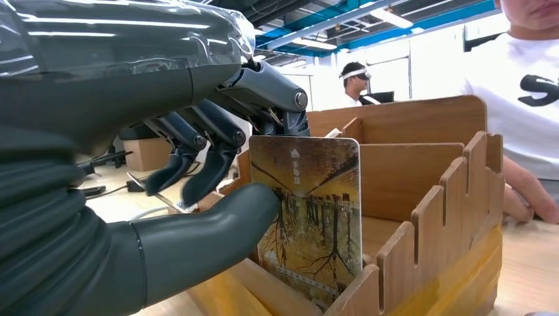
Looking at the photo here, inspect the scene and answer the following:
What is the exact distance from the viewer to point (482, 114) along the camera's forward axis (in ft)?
0.56

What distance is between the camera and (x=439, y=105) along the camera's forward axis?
0.613 feet

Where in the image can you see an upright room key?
(306,218)
